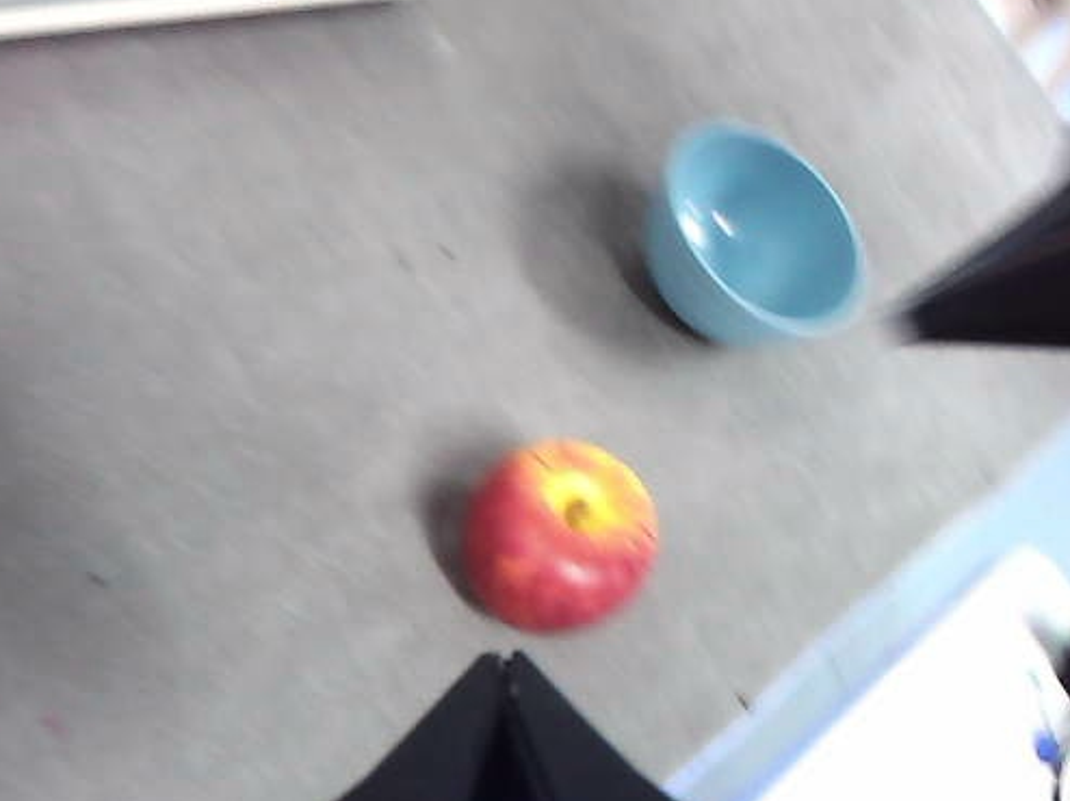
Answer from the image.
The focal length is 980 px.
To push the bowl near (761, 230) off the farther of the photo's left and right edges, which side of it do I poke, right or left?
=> right
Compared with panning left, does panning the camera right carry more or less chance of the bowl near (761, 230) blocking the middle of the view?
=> more
